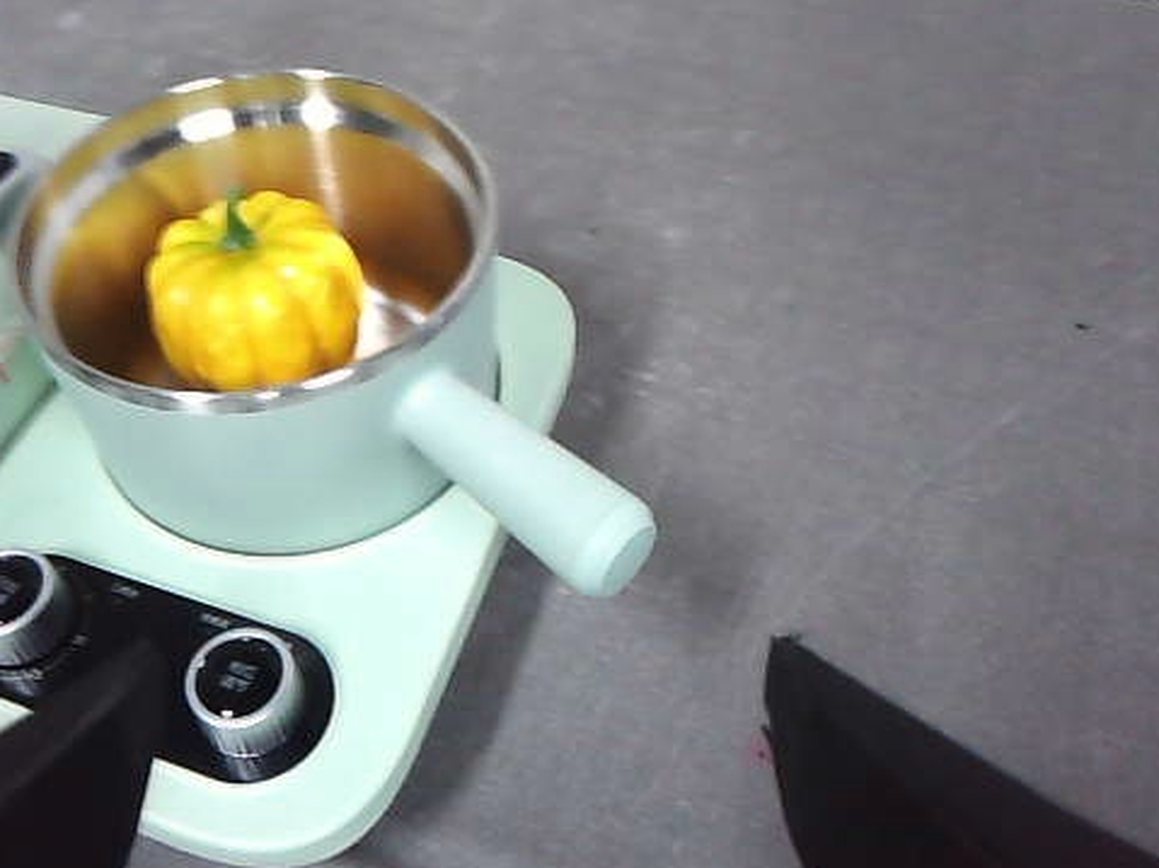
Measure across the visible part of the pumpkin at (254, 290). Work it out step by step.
True size ≈ 7.8 cm
Opposite edges: (149, 305), (365, 276)
Apparent size = √((365 - 149)² + (305 - 276)²) = 218 px
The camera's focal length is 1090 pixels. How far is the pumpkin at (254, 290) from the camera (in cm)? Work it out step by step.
Distance from the camera = focal length × true size / apparent size = 1090 × 7.8 / 218 = 39.0 cm
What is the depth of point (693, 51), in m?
0.645
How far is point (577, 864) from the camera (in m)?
0.360
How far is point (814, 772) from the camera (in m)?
0.105
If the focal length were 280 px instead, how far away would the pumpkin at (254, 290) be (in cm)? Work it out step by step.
Distance from the camera = focal length × true size / apparent size = 280 × 7.8 / 218 = 10.0 cm
